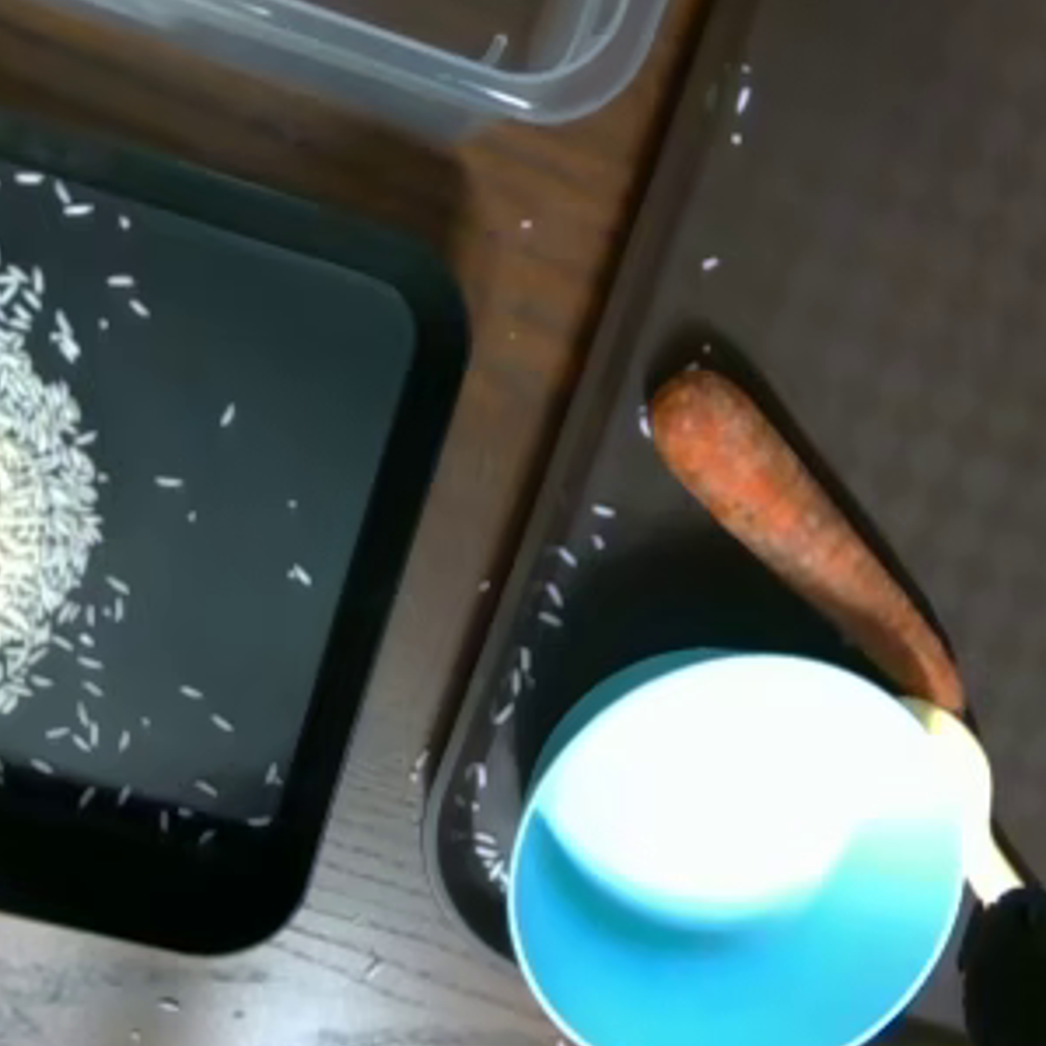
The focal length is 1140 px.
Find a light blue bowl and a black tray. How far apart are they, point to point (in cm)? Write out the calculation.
Light blue bowl: pixel (715, 984), depth ~ 32.8 cm
Black tray: pixel (302, 330), depth ~ 29.8 cm
Difference in the image plane ~ 21.6 cm
Depth difference = 32.8 - 29.8 = 3.0 cm
Total distance = sqrt(difference in the image plane**2 + depth difference**2) = sqrt(21.6**2 + 3.0**2) = 21.8 cm
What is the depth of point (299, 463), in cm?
30.5
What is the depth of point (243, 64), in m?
0.29
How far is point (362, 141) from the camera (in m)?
0.29
